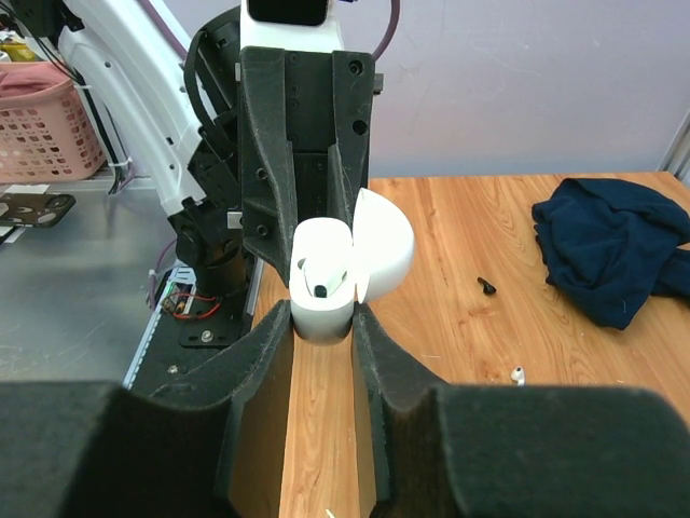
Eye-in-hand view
check: width of the charging case located at column 377, row 247 < 10 centimeters? Answer yes or no.
Yes.
Depth reading at the charging case located at column 377, row 247? Tell me briefly.
I'd say 12.3 centimeters.
